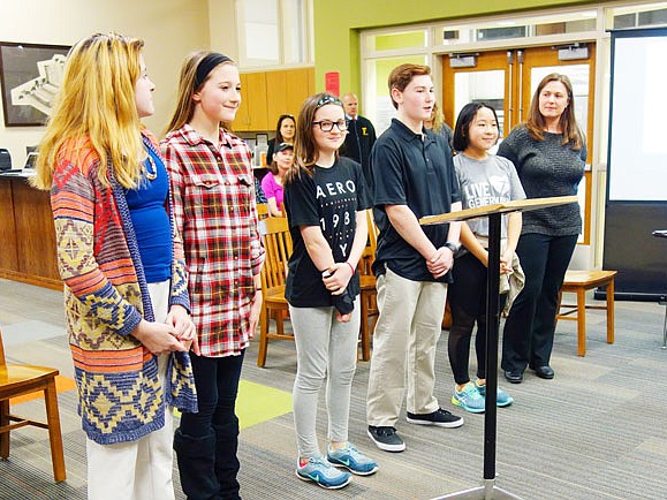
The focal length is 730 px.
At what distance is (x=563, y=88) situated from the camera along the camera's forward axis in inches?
135

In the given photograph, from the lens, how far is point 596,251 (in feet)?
19.9

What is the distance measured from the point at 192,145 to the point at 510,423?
6.30 ft

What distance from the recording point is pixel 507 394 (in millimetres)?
3455

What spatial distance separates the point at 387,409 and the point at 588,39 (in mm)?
4310

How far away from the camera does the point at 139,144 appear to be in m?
1.73

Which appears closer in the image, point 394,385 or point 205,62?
point 205,62

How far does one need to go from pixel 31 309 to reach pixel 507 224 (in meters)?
3.97

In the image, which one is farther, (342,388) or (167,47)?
(167,47)

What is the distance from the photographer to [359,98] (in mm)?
7668

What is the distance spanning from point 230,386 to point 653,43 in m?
3.86

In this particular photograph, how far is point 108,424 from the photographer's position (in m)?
1.70

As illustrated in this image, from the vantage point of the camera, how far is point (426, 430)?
10.1 ft

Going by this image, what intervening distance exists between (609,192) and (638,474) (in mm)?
2493

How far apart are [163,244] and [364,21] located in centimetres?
605

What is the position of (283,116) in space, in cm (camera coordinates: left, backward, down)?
(42, -618, -113)

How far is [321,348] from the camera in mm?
2491

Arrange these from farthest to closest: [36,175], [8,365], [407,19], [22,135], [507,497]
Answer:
[22,135] > [407,19] > [8,365] > [507,497] > [36,175]

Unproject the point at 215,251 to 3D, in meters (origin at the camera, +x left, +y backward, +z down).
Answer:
(0.33, -2.03, 0.00)

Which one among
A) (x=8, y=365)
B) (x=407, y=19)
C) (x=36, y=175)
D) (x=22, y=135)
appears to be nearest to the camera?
(x=36, y=175)

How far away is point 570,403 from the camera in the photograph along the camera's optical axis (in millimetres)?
3355

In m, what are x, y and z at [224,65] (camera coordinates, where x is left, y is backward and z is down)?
(0.31, -2.04, -0.52)
